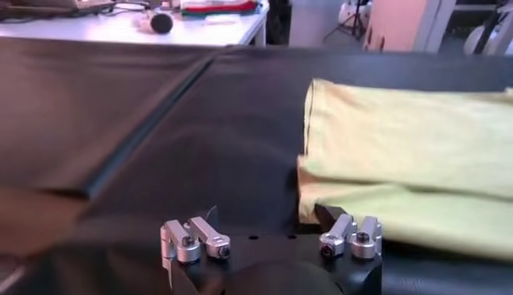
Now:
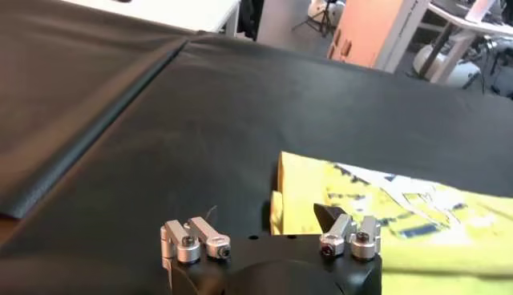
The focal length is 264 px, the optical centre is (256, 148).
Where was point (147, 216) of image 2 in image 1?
[188, 192]
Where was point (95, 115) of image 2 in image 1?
[144, 121]
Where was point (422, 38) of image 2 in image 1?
[466, 21]
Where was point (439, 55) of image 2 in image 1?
[493, 33]
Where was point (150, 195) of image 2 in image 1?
[190, 175]
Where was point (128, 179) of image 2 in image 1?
[172, 165]
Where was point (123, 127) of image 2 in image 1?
[166, 127]
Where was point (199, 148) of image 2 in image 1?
[231, 137]
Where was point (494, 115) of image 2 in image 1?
out of view
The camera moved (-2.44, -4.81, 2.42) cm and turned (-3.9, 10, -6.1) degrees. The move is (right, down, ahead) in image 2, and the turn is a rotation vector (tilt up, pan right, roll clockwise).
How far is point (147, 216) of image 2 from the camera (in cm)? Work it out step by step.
Match in image 1: (188, 192)
Lens distortion: small
Without the rotation = (188, 192) rotated by (3.9, -10, 6.1) degrees = (133, 166)
Disparity in y = 166 − 216 = -50 px
Pixels from centre = 166 − 148 = 18 px
Depth = (focal length × move down − pixels from centre × move ahead) ÷ disparity = (264 × (-4.81) − 18 × 2.42) ÷ (-50) = (-1269.84 − 43.56) ÷ (-50) = -1313.4 ÷ (-50) = 26.3 cm
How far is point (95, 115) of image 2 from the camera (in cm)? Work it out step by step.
Match in image 1: (144, 121)
Lens distortion: small
Without the rotation = (144, 121) rotated by (3.9, -10, 6.1) degrees = (88, 83)
Disparity in y = 83 − 115 = -32 px
Pixels from centre = 83 − 148 = -65 px
Depth = (focal length × move down − pixels from centre × move ahead) ÷ disparity = (264 × (-4.81) − (-65) × 2.42) ÷ (-32) = (-1269.84 − (-157.3)) ÷ (-32) = -1112.54 ÷ (-32) = 34.8 cm
